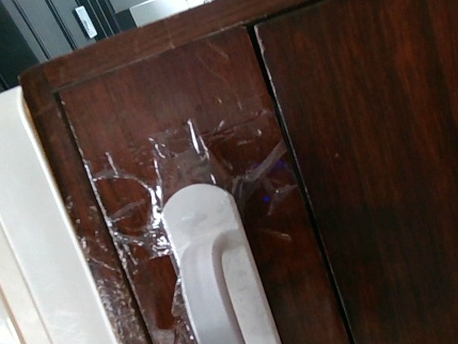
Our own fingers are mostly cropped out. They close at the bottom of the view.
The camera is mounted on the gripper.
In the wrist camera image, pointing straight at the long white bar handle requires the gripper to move up.
